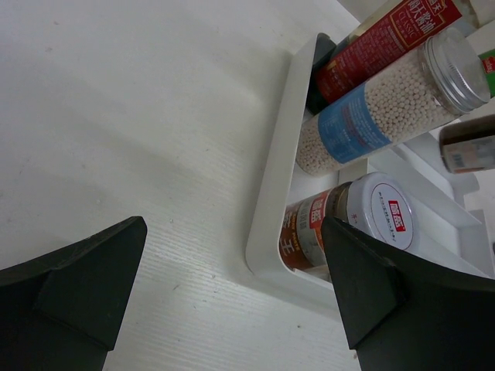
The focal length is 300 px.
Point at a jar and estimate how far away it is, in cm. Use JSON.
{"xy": [437, 83], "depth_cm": 19.2}
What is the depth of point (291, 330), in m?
0.24
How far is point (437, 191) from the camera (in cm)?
38.9
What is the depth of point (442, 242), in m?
0.41
